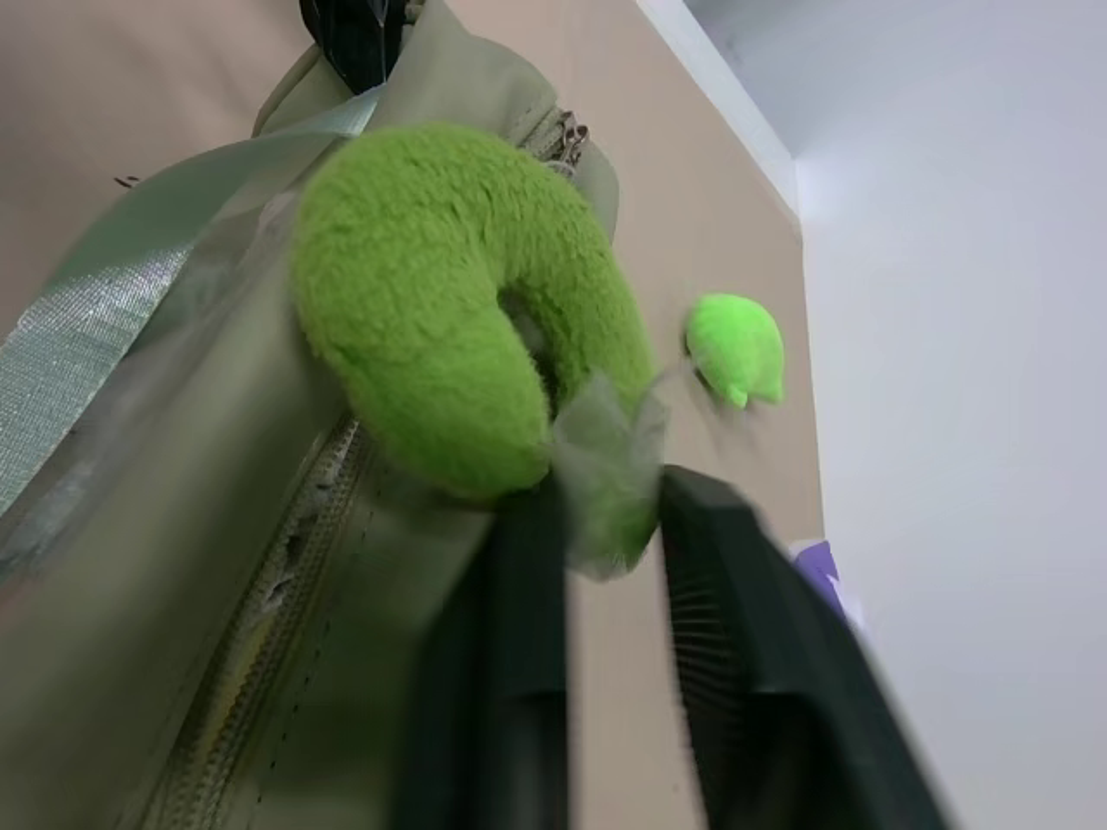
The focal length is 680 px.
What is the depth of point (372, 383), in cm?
8.2
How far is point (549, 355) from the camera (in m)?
0.10
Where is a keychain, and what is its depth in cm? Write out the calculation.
Position in the image: (737, 346)
Endpoints: (734, 296), (734, 405)
Size in the image = 405 - 296 = 109 px
Physical size ≈ 7.6 cm
Distance = focal length * physical size / size in the image = 680 * 7.6 / 109 = 47.4 cm
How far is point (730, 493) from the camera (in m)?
0.09
